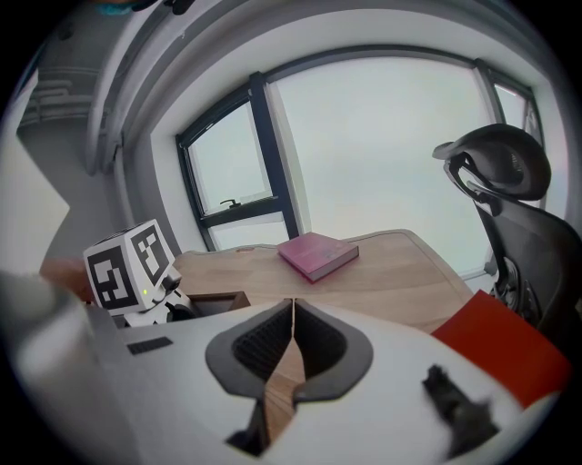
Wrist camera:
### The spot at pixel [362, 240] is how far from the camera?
I'd estimate 0.436 m.

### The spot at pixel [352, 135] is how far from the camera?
I'd estimate 0.671 m.

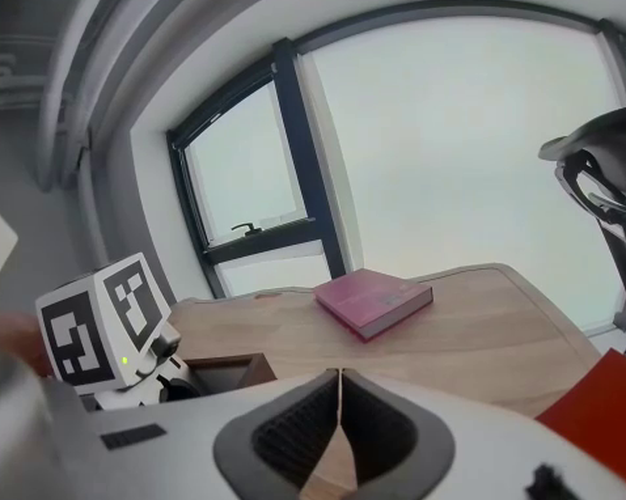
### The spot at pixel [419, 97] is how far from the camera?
I'd estimate 0.636 m.

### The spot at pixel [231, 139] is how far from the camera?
I'd estimate 1.026 m.

